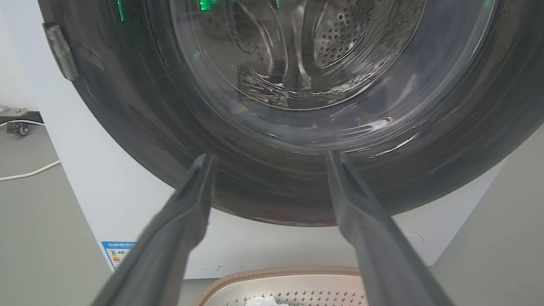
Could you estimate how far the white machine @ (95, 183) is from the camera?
Roughly 14.5 in.
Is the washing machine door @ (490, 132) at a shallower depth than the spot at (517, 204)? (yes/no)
Yes
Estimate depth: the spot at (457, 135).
Somewhere near 11.9 in.
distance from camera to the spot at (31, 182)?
Its depth is about 29.4 in.
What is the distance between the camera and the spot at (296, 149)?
The camera is 13.3 in from the spot at (296, 149).
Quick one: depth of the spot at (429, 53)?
12.3 in from the camera.
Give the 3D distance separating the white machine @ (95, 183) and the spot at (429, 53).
They're about 17.6 in apart.
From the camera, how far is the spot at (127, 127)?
I'd estimate 11.0 in.
